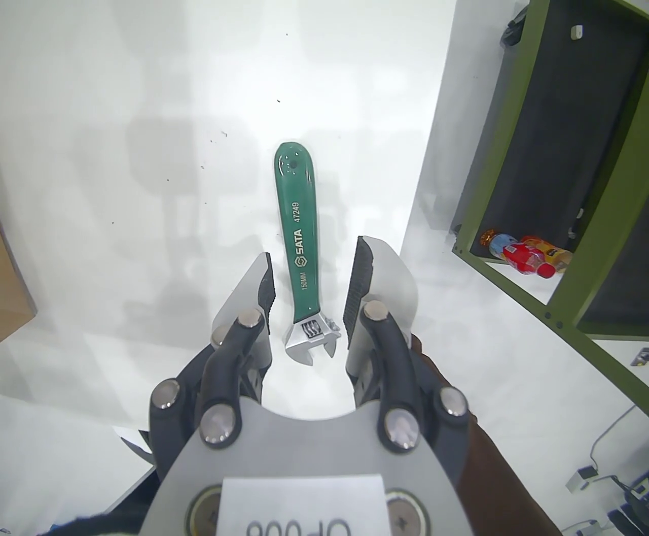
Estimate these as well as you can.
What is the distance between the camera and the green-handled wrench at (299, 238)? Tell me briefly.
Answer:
14.4 centimeters, roughly.
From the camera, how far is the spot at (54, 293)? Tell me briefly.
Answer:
It's about 17.6 centimeters away.
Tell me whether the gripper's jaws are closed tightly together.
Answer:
No, the jaws are open with a gap between them.
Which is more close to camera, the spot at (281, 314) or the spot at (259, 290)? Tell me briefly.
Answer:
The spot at (259, 290).
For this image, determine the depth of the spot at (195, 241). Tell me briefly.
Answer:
Roughly 15.5 centimeters.
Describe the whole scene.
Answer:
A gripper with two open jaws is positioned over an adjustable wrench with a green handle, which lies on a white surface. To the right is a green-framed structure with dark panels, with a few bottles lying in it. Some cables are visible at the lower right, and part of a brown object shows at the left edge.
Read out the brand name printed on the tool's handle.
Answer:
The handle is marked "SATA".
